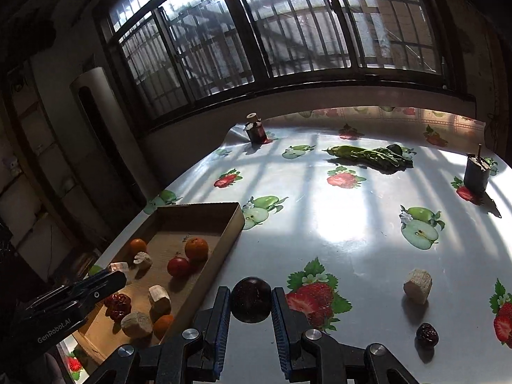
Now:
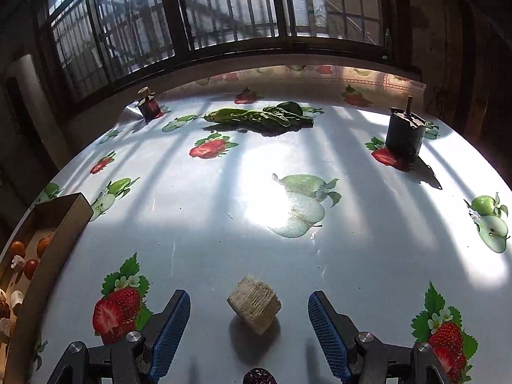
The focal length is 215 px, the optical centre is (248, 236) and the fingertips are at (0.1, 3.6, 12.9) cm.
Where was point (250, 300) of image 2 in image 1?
[423, 280]
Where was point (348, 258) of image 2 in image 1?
[455, 262]
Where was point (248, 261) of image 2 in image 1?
[404, 264]
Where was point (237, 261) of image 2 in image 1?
[397, 263]
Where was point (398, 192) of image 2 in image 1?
[476, 221]
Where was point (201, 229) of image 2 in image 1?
[366, 242]
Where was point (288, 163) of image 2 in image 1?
[407, 198]
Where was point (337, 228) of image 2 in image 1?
[446, 244]
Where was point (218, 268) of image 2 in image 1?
[387, 268]
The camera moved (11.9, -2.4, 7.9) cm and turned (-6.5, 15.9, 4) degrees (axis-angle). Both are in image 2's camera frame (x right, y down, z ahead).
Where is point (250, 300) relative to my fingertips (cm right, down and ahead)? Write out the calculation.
Match in image 1: (423, 280)
Lens distortion: too large to triangulate
Estimated depth ≈ 11.8 cm
Right of the camera = (x − centre x) × depth ÷ focal length = (250 − 248) × 11.8 ÷ 215 = 0.1 cm
Down from the camera = (y − centre y) × depth ÷ focal length = (300 − 236) × 11.8 ÷ 215 = 3.5 cm
From the fingertips = (right, down, depth) − fingertips = (0.1, 3.5, 11.8) − (0.1, 3.6, 12.9) = (0.0, -0.1, -1.1) cm
Between the fingers? yes
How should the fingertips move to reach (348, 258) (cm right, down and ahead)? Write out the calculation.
Match in image 1: (455, 262)
Lens distortion: too large to triangulate
Estimated depth ≈ 15.4 cm
Right of the camera ≈ 7.8 cm
Down from the camera ≈ 1.7 cm
From the fingertips = (right, down, depth) − fingertips = (7.8, 1.7, 15.4) − (0.1, 3.6, 12.9) = (7.7, -1.9, 2.5) cm
Between the fingers? no
